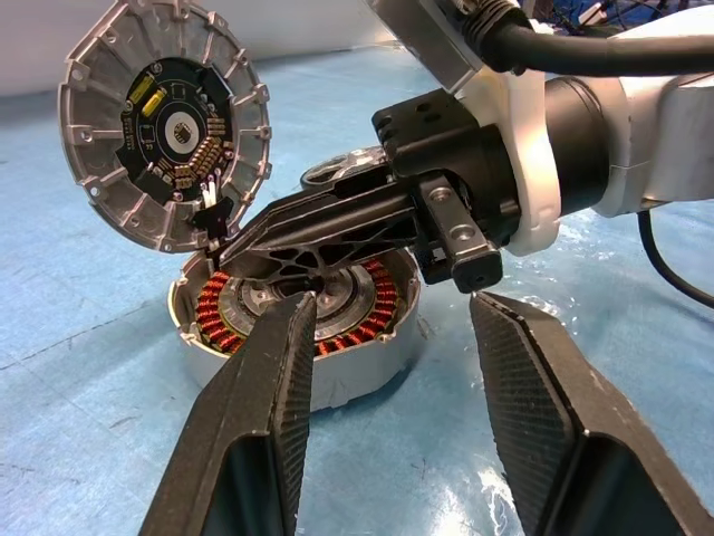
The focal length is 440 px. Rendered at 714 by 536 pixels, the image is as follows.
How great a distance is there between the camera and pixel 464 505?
13.0 centimetres

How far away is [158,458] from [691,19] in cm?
21.6

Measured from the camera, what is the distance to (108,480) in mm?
133

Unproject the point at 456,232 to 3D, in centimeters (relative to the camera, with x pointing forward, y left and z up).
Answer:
(12.0, -2.7, 1.1)

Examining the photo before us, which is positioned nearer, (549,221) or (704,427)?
(549,221)

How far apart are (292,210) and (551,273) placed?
5.87 inches

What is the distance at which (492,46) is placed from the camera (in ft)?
0.338

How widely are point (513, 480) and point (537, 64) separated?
0.288 feet

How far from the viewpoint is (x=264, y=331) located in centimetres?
8.3

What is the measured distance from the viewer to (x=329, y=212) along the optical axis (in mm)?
152

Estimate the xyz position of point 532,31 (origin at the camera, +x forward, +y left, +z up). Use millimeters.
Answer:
(99, -40, 55)

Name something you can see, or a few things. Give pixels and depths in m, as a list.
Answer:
- motor housing [359,380]: 0.148 m

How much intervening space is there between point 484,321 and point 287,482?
0.065 meters

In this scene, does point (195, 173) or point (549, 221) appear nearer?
point (549, 221)

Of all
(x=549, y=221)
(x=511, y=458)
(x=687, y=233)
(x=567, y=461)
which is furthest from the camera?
(x=687, y=233)

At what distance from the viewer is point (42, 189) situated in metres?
0.301

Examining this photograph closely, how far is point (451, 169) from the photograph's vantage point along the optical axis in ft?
0.444

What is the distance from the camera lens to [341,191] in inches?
6.38
